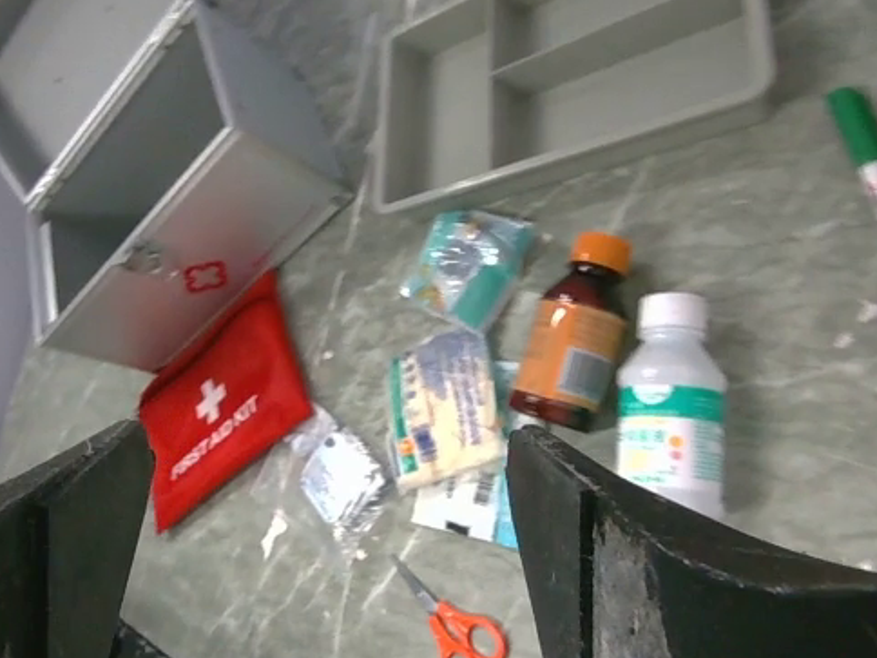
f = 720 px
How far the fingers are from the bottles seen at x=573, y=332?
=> 23 centimetres
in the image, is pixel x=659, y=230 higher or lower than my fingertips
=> higher
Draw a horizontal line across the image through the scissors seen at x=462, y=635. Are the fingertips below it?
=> no
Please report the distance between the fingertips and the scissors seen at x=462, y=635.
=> 29 centimetres
